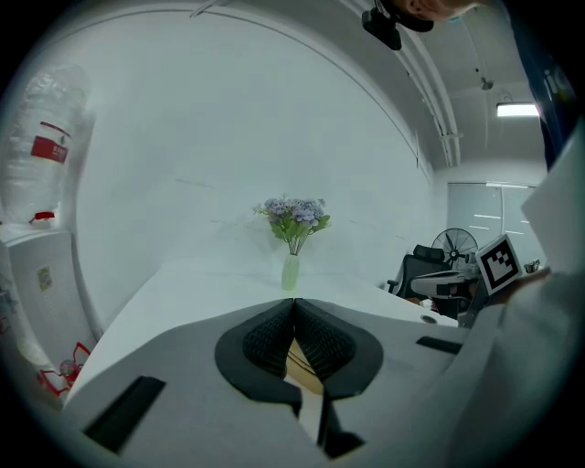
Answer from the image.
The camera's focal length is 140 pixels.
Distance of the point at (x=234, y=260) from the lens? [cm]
approx. 48.9 centimeters
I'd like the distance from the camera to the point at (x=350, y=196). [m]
approx. 0.740 meters
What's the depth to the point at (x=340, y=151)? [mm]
approx. 670 millimeters
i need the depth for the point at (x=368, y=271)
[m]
approx. 0.946 meters
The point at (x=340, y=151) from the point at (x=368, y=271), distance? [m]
approx. 0.851 meters
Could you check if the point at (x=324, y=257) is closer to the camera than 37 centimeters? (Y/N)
N
